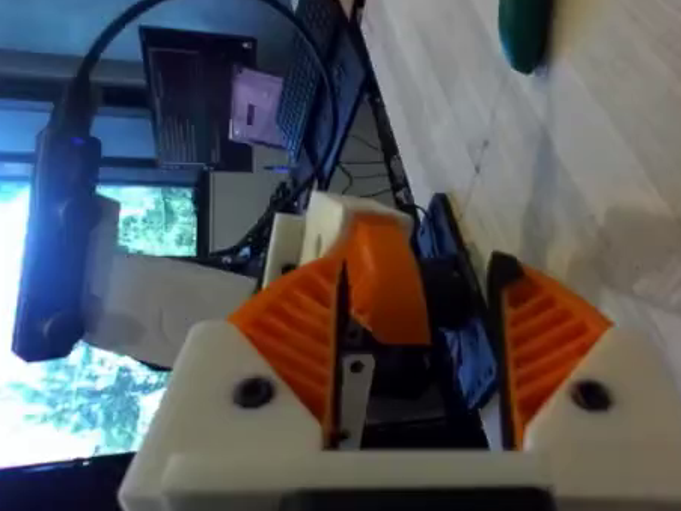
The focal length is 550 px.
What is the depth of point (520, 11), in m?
0.360
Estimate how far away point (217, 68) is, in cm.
187.1
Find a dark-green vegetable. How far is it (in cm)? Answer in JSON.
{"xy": [526, 17], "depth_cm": 36.1}
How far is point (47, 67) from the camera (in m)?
2.924
